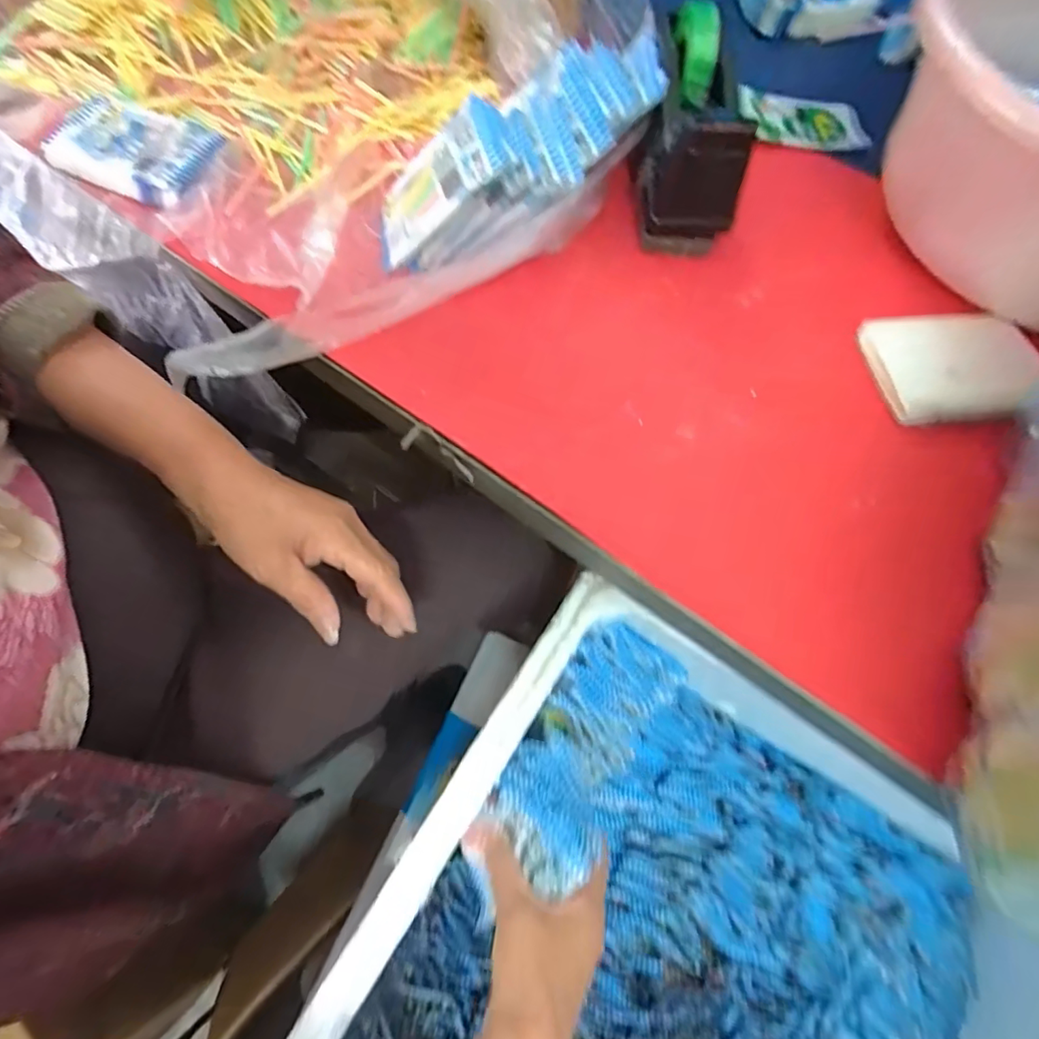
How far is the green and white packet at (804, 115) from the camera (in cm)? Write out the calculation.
Opposite edges: (739, 112), (869, 136)
Actual size ≈ 10.6 cm
Apparent size = √((869 - 739)² + (136 - 112)²) = 132 px
Focal length ≈ 530 px
Depth = focal length × actual size / apparent size = 530 × 10.6 / 132 = 42.6 cm
